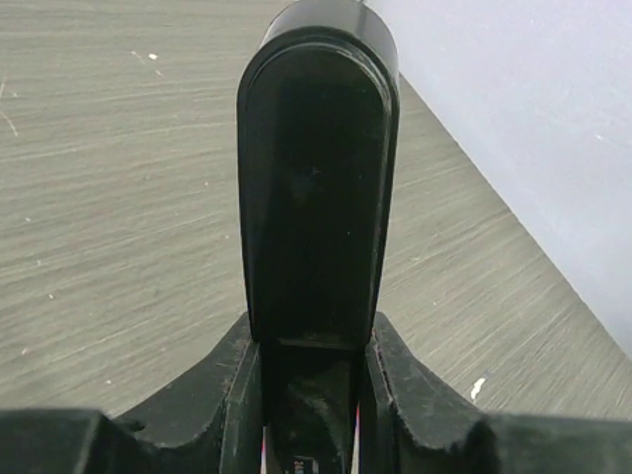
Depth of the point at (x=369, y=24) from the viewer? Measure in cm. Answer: 9.6 cm
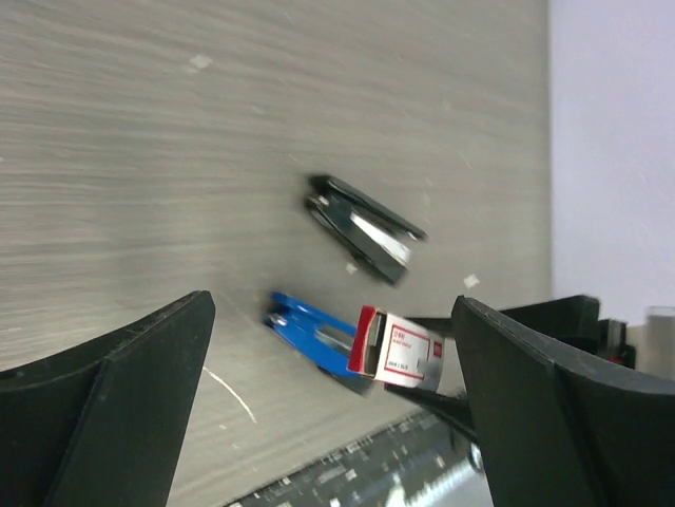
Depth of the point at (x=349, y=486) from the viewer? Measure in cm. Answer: 44.9 cm
